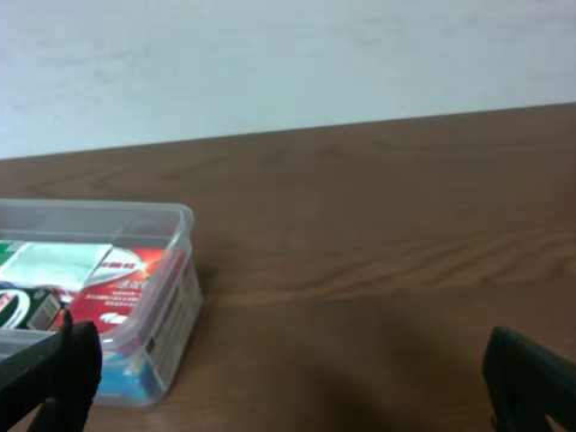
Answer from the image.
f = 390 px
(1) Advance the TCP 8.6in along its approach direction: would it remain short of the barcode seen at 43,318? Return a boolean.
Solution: false
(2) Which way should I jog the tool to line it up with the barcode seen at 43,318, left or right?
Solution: left
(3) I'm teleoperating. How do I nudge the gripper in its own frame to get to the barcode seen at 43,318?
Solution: left by 7.6in, down by 5.0in and forward by 6.5in
